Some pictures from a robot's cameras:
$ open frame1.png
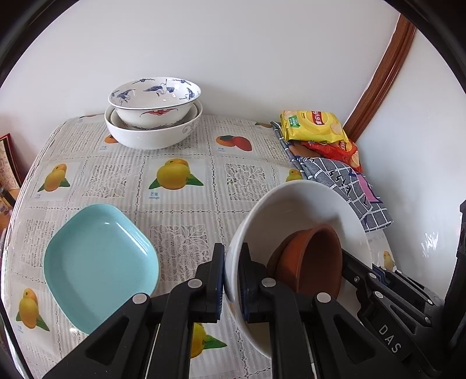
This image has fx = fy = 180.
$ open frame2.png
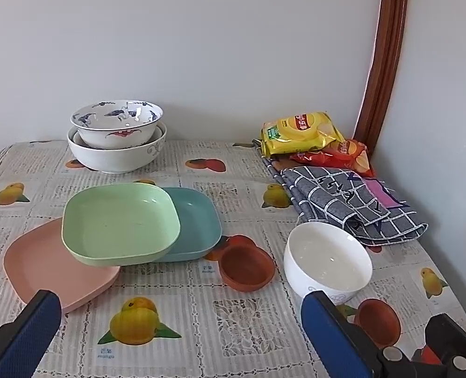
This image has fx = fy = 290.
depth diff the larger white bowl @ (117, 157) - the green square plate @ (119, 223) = 10.1 cm
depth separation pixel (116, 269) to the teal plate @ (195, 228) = 11.7 cm
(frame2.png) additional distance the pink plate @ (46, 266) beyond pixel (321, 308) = 20.1 cm
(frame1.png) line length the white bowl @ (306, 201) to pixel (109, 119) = 33.6 cm
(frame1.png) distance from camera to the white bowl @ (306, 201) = 12.7 cm
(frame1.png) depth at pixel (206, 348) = 16.0 cm
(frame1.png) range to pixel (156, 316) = 6.2 cm
